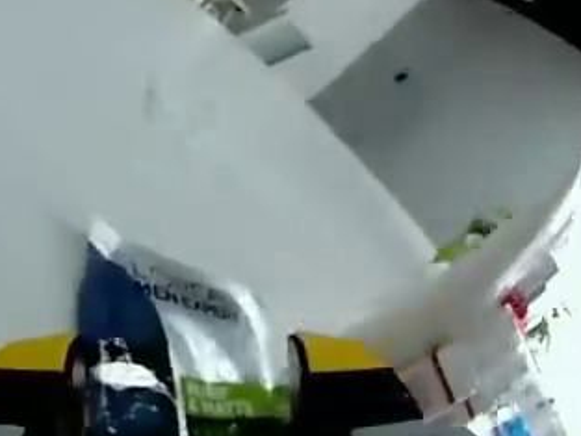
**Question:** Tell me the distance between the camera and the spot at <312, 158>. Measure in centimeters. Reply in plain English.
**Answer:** 60 centimetres.

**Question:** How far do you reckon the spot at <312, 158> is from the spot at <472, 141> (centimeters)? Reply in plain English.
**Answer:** About 234 centimetres.

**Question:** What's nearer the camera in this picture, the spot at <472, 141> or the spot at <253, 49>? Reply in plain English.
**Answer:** The spot at <253, 49>, I think.

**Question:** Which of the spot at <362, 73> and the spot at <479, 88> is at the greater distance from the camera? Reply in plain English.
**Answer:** The spot at <362, 73> is farther.

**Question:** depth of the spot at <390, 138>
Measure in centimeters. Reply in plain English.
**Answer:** It's roughly 296 centimetres from the lens.

